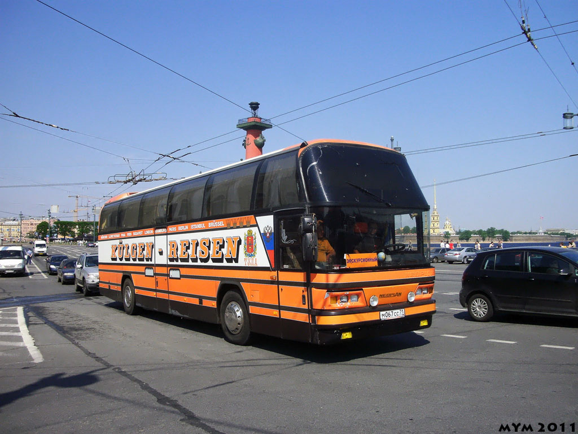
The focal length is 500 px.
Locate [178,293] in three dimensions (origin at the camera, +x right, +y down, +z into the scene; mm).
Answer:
(-2589, 1781, 11727)

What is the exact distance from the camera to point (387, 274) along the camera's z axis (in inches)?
309

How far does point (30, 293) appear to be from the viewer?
73.6 feet

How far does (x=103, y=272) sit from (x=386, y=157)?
1190cm

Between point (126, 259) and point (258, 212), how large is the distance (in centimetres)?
769

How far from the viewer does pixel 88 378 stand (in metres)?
7.13

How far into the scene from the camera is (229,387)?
6484 millimetres

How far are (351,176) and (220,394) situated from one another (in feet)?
12.6

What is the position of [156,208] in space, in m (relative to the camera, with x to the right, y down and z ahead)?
(-3.49, -0.23, 13.13)

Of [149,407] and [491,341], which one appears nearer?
[149,407]

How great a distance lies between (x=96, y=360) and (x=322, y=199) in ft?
15.4

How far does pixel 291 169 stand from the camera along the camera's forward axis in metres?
8.04

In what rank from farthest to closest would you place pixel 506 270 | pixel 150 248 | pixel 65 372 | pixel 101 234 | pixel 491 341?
pixel 101 234, pixel 150 248, pixel 506 270, pixel 491 341, pixel 65 372

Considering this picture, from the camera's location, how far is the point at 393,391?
603cm

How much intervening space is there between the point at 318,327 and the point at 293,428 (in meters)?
2.49

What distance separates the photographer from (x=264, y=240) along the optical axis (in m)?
8.57

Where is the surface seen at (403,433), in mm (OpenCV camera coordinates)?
(1066, 2013, 4660)

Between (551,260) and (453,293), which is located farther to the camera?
(453,293)

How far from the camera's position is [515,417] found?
5012 millimetres

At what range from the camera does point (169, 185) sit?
1283 centimetres

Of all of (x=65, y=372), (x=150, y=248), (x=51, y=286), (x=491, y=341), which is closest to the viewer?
(x=65, y=372)

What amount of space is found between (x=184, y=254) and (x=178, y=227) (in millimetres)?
716

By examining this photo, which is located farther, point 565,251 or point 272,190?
point 565,251
